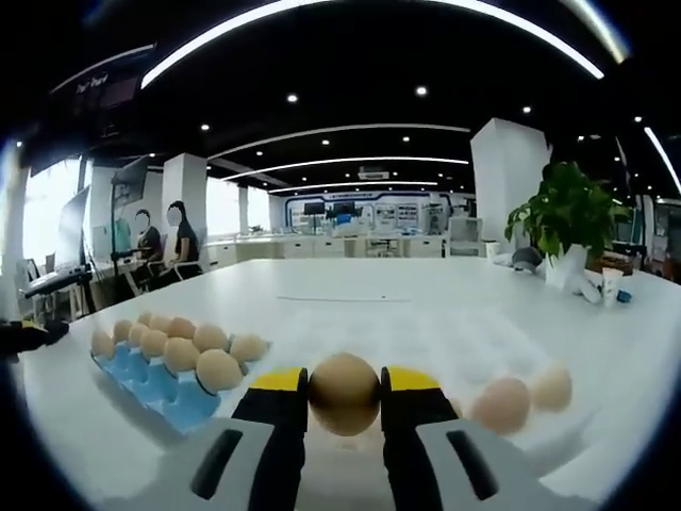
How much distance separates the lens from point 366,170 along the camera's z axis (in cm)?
546.3

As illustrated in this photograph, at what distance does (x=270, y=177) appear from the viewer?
5.636 meters

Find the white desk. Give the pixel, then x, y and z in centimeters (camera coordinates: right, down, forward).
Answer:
[426,279], at (23.8, 4.5, 62.4)

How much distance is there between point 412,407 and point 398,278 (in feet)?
1.950

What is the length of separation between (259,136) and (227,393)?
472.2 centimetres

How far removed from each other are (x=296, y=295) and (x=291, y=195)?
579.6 centimetres

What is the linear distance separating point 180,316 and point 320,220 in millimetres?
5619

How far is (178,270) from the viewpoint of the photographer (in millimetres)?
1743

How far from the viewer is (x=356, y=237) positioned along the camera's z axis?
2.953 m

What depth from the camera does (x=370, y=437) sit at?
0.446 ft

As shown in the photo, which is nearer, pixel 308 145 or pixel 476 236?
pixel 476 236

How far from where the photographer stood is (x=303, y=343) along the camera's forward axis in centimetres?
23.5

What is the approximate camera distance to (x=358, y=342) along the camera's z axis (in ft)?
0.787

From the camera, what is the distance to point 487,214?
10.190 ft

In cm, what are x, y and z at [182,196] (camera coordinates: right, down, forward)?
(-313.7, -131.4, 339.5)

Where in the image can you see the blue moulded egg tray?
[159, 385]

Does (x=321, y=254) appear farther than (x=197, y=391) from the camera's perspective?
Yes

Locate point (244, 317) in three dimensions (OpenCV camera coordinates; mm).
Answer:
(-187, 101, 384)

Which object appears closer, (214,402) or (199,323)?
(214,402)
